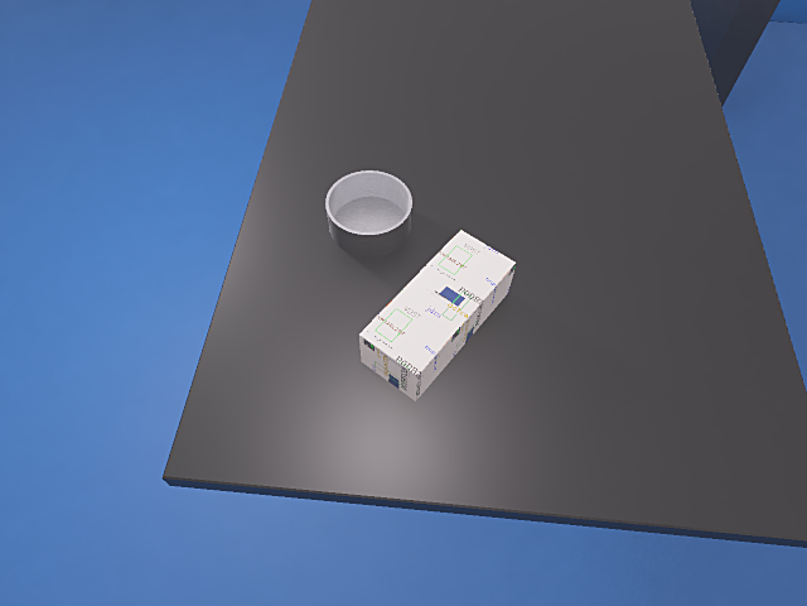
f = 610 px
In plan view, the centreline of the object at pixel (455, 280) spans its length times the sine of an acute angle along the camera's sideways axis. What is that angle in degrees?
about 37°

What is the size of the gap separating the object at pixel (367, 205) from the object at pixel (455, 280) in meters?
about 0.072 m

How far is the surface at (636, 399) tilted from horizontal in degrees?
about 0°

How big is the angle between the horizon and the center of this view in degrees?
about 56°

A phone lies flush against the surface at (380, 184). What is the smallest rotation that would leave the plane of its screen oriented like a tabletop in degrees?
about 89°

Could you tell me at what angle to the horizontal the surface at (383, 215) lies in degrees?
about 0°

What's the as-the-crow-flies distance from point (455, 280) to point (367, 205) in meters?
about 0.214 m

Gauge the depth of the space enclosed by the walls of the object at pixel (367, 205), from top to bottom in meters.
about 0.045 m

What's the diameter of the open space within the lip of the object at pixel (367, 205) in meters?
about 0.105 m

